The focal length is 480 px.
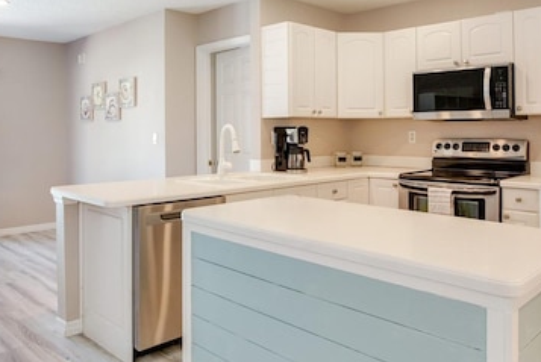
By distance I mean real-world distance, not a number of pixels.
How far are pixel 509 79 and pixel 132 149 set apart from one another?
145 inches

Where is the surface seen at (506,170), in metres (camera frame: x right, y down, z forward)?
(1.93, -0.10, 4.08)

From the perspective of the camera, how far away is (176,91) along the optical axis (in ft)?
15.6

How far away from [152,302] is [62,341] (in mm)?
687

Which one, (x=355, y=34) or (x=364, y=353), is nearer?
(x=364, y=353)

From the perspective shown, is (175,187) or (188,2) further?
(188,2)

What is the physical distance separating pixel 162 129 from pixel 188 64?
0.74 meters

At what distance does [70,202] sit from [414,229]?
2.17 metres

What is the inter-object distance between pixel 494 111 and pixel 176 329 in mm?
2792

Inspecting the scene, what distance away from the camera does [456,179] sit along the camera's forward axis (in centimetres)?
378

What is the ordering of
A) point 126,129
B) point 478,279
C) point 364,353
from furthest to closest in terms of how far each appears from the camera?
point 126,129, point 364,353, point 478,279

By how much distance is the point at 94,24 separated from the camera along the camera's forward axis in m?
5.24

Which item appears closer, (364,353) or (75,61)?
(364,353)

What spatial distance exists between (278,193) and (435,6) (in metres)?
2.45

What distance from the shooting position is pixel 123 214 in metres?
2.68

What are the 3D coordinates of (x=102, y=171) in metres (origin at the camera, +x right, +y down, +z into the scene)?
(-2.04, -0.12, 5.78)

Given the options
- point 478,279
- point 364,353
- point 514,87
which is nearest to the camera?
point 478,279

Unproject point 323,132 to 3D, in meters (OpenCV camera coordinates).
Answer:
(0.53, -0.50, 4.86)

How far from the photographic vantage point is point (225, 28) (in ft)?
15.1

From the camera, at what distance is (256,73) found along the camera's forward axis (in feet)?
13.9

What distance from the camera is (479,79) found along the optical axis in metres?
3.80

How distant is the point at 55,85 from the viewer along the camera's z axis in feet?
20.5

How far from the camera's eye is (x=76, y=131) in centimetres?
623
